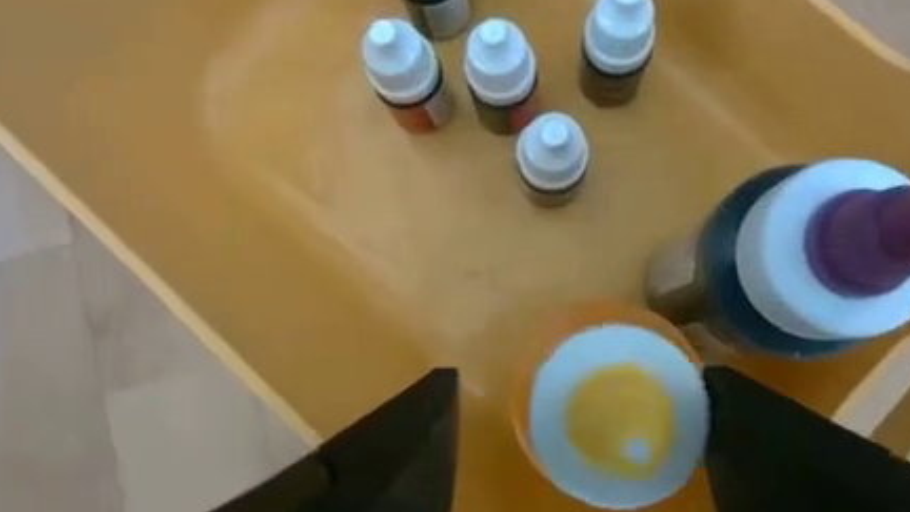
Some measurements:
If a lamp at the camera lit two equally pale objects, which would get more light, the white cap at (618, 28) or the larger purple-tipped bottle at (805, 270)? the larger purple-tipped bottle
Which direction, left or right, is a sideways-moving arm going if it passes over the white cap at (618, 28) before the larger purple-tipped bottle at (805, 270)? right
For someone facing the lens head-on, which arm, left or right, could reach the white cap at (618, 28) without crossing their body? left
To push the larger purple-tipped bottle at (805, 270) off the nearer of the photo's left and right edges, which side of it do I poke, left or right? left
